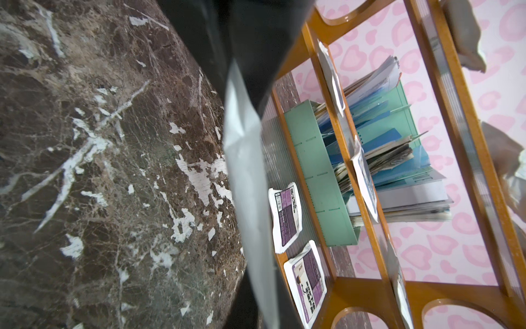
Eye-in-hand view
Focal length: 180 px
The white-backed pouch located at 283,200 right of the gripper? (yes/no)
yes
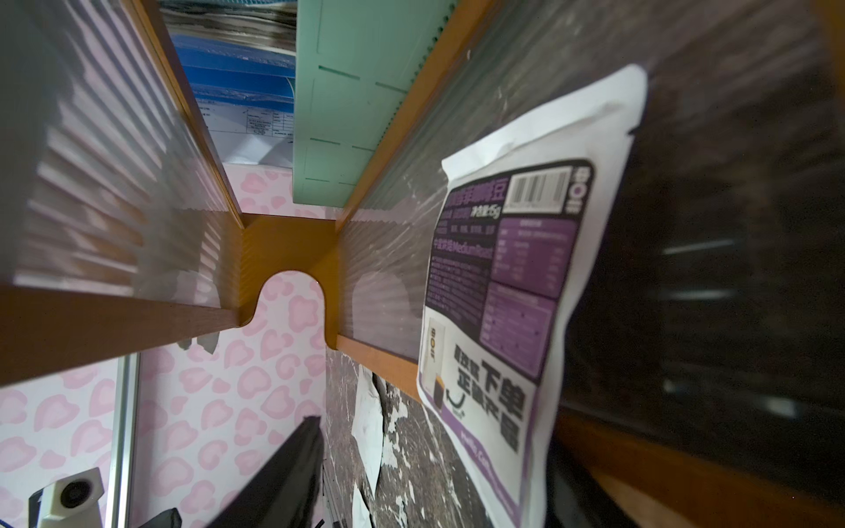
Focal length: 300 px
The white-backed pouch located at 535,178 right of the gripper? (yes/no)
yes
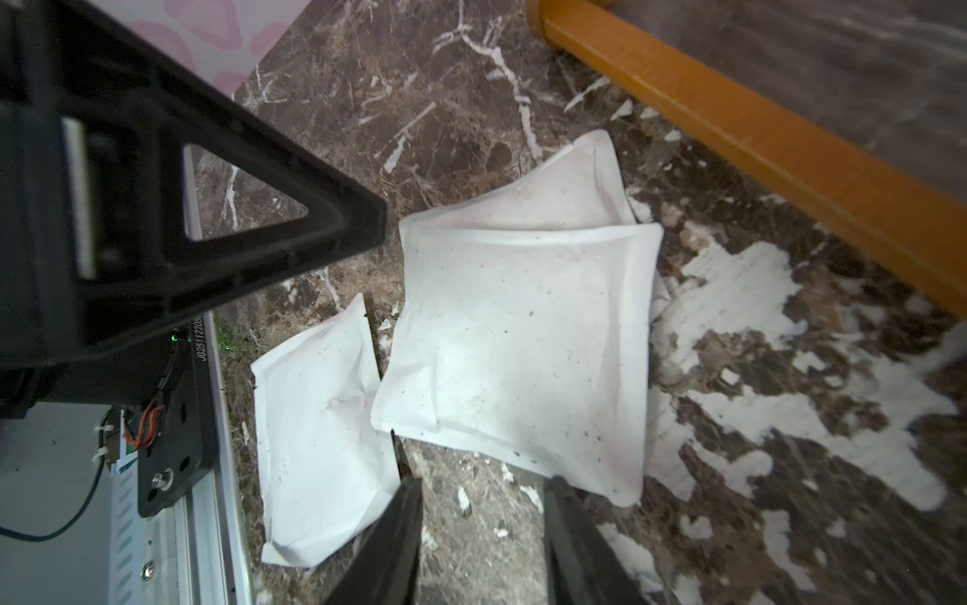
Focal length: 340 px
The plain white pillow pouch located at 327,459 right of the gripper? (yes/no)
no
